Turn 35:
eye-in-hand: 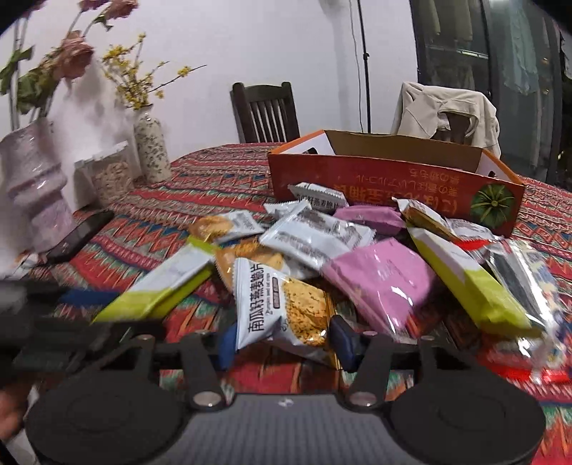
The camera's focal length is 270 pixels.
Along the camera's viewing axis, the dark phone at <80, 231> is 357 millimetres out.
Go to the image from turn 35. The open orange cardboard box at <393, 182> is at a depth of 276 millimetres.
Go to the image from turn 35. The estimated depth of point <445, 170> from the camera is 236 millimetres.
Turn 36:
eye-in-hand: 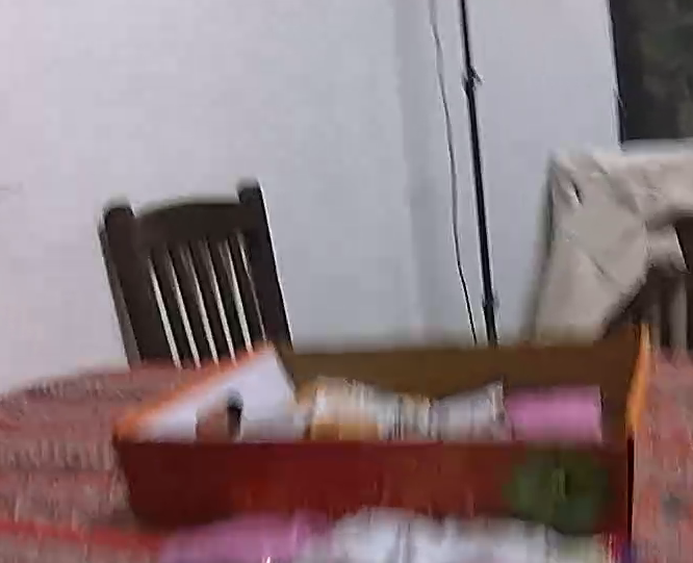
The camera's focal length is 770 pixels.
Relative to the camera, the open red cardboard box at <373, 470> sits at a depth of 410 millimetres.
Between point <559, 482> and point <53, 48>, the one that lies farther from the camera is point <53, 48>.
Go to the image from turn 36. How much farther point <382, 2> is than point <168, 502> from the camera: 1612 millimetres.
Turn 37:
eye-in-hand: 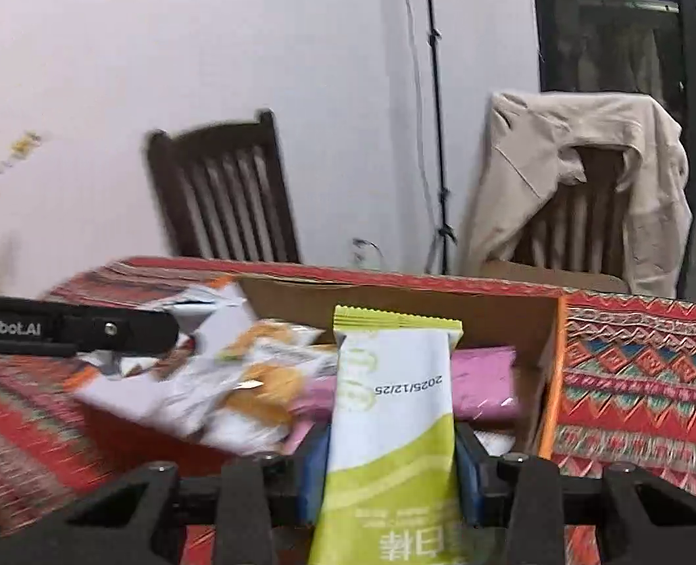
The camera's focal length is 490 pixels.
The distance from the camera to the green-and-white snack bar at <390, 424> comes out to 127 millimetres.
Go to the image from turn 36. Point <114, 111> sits 1189 millimetres from the camera.
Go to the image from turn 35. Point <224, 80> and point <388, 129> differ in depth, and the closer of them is point <224, 80>.
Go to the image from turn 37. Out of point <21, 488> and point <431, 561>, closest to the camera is point <431, 561>.
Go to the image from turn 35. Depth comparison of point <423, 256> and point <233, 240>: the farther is point <233, 240>.
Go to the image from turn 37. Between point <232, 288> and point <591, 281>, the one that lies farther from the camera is point <591, 281>.
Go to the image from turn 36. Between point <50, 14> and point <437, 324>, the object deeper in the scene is point <437, 324>.
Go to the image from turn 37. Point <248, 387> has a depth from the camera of 356 millimetres.
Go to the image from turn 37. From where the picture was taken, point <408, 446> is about 120 millimetres away.
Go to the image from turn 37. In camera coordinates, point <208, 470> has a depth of 258 millimetres.
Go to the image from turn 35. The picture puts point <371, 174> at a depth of 282 millimetres.
